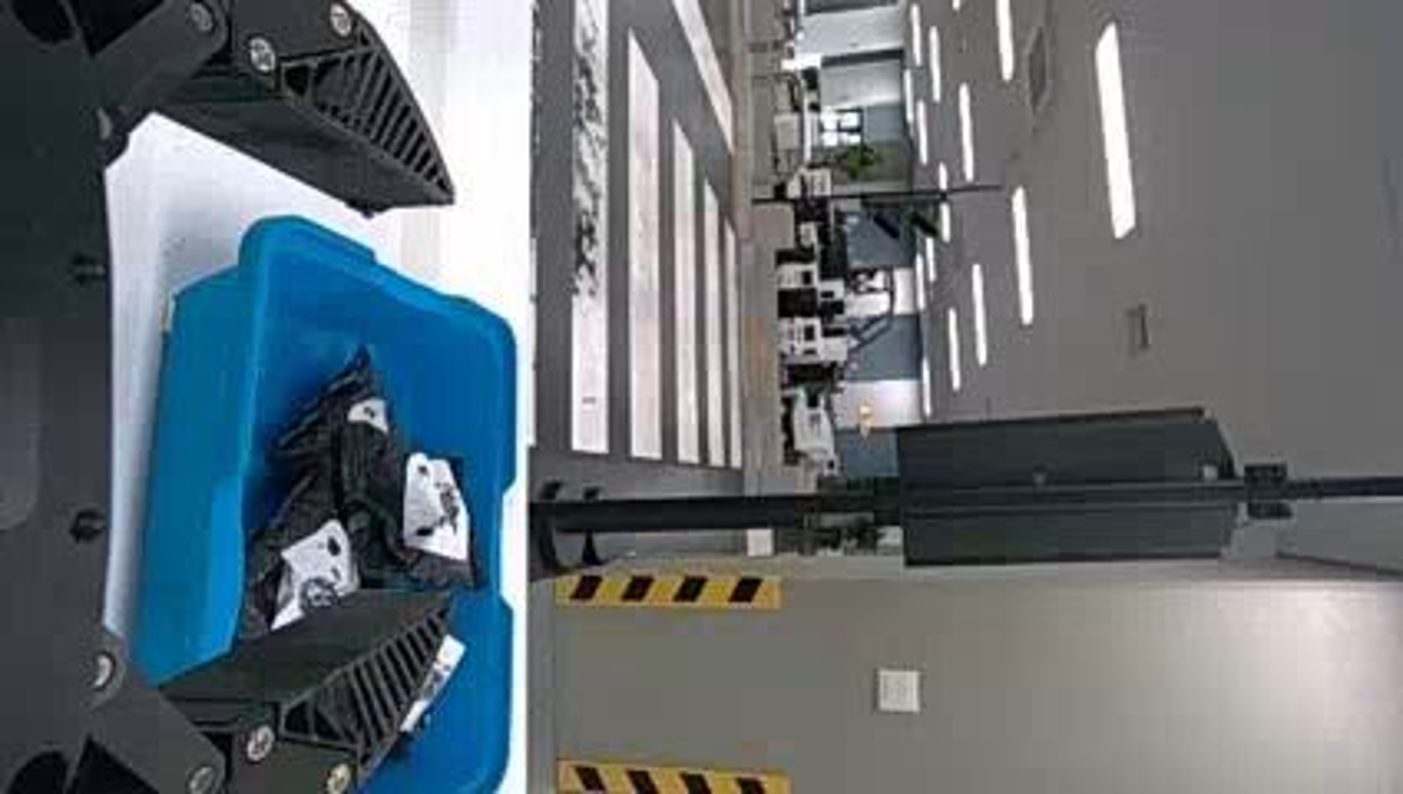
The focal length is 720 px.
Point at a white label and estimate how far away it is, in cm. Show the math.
Position in the image: (435, 511)
Opposite edges: (436, 461), (436, 554)
Size in pixels = 554 - 461 = 93 px
True size: about 5.4 cm
Depth = focal length * true size / size in pixels = 720 * 5.4 / 93 = 41.8 cm
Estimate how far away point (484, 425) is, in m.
0.506
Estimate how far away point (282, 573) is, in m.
0.357
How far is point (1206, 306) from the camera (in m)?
3.361
